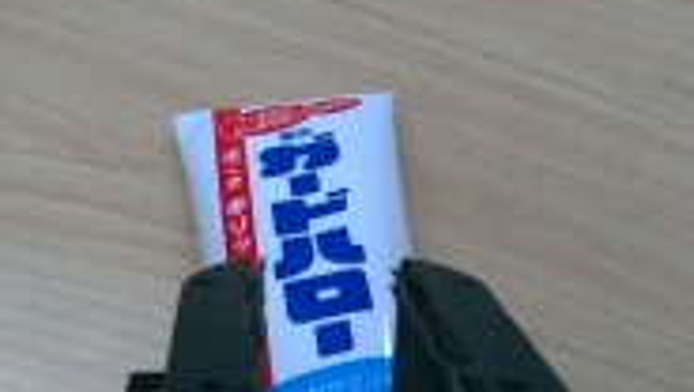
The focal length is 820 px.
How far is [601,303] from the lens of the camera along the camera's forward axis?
206mm

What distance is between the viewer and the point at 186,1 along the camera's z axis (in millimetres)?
271

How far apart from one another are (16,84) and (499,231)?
149 mm

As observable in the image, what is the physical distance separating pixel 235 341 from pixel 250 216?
0.345 ft

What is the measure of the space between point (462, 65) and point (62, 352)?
144 mm

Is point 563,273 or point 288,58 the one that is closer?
point 563,273

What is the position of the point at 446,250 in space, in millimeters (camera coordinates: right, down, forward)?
(25, 14, 214)

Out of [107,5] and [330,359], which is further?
[107,5]

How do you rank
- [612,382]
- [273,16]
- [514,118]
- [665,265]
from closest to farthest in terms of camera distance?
[612,382]
[665,265]
[514,118]
[273,16]

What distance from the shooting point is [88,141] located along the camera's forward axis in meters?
0.23

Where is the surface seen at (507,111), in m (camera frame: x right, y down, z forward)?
(0.045, -0.024, 0.246)

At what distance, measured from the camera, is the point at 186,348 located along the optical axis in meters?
0.08

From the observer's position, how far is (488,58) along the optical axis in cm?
25.9

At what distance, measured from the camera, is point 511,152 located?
23.6 cm

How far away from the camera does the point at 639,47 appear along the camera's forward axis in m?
0.26

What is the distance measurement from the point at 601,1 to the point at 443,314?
0.21m

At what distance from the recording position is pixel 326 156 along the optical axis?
0.20 meters

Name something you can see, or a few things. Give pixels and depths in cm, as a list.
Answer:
- toothpaste tube [314,314]: 16.3 cm
